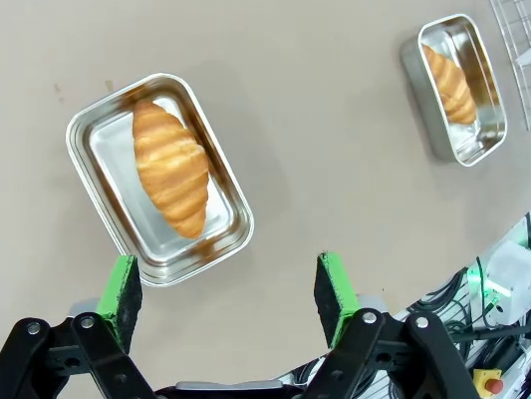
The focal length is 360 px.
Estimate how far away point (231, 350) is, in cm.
39.8
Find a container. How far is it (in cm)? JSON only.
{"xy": [453, 37], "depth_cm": 40.8}
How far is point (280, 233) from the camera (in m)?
0.398
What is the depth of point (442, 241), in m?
0.433
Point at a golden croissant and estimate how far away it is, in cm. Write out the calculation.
Location: (170, 159)
Opposite edges: (166, 113), (179, 234)
Span in the image = sqrt((179 - 166)^2 + (234 - 113)^2) = 122 px
Physical span ≈ 12.1 cm
Depth = focal length * physical span / span in the image = 360 * 12.1 / 122 = 35.7 cm
